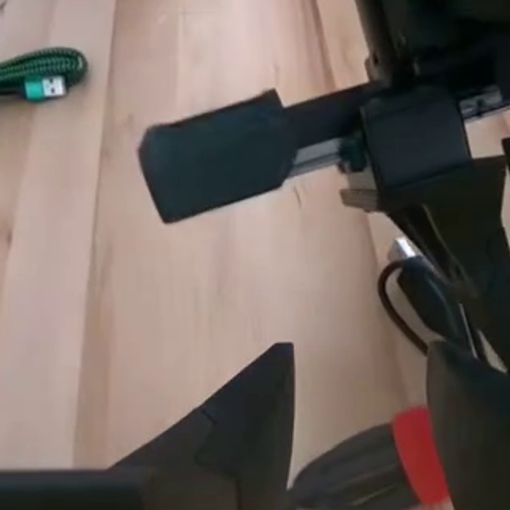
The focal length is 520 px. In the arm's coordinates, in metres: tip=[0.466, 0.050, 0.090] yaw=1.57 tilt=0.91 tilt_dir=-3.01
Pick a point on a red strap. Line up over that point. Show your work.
Red strap: at (412, 421)
Spot straight below the gripper: (381, 437)
Offset right in the picture ~ 0.010 m
Offset up in the picture ~ 0.003 m
Picture right, in the arm's axes = (cos(yaw), sin(yaw)) = (cos(1.57), sin(1.57)) = (0.001, 1.000)
Picture up, in the arm's axes = (-sin(yaw), cos(yaw)) = (-1.000, 0.001)
Move = offset right * picture right + offset up * picture up = 0.010 * (0.001, 1.000) + 0.003 * (-1.000, 0.001) = (-0.003, 0.010) m
Goal = tip + move = (0.466, 0.050) + (-0.003, 0.010) = (0.463, 0.060) m
Distance to move = sqrt((-0.003)**2 + 0.010**2) = 0.010 m
Lined up already (within 0.02 m)? 0.010 < 0.02, so yes
